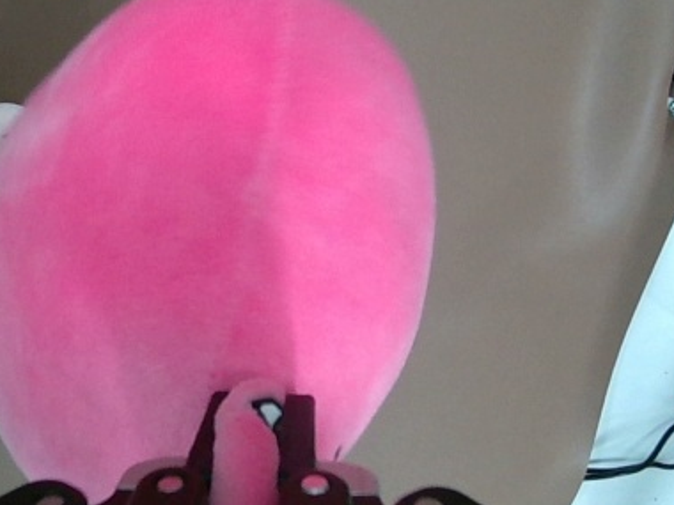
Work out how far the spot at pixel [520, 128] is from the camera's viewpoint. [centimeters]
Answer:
55.2 cm
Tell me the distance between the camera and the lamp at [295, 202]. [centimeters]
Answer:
not visible
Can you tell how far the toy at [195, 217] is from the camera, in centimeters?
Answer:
18.2 cm
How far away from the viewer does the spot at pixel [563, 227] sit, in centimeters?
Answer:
61.0 cm
